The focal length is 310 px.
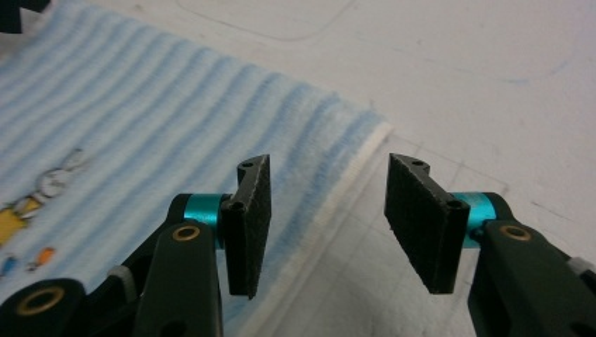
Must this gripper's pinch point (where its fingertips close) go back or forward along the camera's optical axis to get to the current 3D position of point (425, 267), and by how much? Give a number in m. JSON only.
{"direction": "back", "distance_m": 0.035}

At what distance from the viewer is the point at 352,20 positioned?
0.672 ft

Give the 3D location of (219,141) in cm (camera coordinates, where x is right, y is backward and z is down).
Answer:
(-4.1, -16.3, -1.4)

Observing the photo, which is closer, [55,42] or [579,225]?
[579,225]

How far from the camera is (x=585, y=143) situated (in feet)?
0.446

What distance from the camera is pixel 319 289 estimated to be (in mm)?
118

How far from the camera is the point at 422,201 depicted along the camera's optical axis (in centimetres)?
7.8

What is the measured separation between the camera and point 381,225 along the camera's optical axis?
129 mm

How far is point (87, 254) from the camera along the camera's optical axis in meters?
0.139

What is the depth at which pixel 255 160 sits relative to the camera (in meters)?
0.098

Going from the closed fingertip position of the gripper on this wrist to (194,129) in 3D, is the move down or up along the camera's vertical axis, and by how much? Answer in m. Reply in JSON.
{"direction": "up", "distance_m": 0.028}

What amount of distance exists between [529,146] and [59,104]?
271 mm

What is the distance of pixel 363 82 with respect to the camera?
0.569ft

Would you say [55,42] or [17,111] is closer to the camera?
[17,111]

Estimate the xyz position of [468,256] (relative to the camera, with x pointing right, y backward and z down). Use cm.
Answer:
(6.2, -11.0, 3.2)

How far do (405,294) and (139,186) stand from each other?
13.3 centimetres

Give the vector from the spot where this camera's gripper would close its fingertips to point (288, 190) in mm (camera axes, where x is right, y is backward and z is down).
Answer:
(-13, -31, 4)

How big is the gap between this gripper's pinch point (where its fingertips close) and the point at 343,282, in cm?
4.0

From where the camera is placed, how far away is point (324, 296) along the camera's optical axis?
117 millimetres

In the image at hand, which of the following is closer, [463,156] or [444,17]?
[463,156]

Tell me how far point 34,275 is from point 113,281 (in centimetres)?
11.4

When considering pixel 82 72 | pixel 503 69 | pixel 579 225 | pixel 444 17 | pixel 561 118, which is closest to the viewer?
pixel 579 225

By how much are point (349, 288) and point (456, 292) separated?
0.039 m

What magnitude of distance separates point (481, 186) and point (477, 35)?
104mm

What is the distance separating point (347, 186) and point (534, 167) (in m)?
0.082

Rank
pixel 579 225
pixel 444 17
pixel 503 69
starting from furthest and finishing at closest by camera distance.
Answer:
1. pixel 444 17
2. pixel 503 69
3. pixel 579 225

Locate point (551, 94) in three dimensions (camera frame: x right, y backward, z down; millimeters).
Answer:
(128, -153, -37)
